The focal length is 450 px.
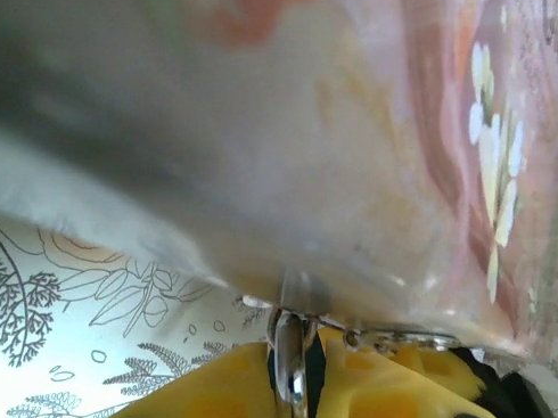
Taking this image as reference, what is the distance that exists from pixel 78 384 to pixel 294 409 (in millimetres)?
77

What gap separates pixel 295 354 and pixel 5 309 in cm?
7.2

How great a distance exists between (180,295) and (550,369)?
62.1cm

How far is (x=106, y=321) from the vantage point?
0.414 ft

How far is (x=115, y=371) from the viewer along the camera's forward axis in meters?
0.131

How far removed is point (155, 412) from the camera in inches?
2.62

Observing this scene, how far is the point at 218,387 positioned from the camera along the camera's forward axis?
0.241 ft

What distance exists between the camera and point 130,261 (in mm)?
129

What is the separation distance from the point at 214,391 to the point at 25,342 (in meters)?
0.063

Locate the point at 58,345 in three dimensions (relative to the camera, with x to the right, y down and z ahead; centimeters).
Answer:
(-5.7, 3.5, 11.6)

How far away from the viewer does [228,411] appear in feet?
0.239

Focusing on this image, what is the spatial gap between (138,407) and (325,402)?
2.9cm

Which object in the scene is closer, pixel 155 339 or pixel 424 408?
pixel 424 408

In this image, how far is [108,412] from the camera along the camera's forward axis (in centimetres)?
13.2

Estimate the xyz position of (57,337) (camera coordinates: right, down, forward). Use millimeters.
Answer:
(-57, 33, 115)

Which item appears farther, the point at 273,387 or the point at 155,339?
the point at 155,339

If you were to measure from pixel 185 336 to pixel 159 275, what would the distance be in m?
0.026

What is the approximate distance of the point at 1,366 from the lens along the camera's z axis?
10.6 centimetres

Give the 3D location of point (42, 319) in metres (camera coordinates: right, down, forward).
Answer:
(-0.059, 0.028, 0.112)

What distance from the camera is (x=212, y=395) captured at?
7.2 cm
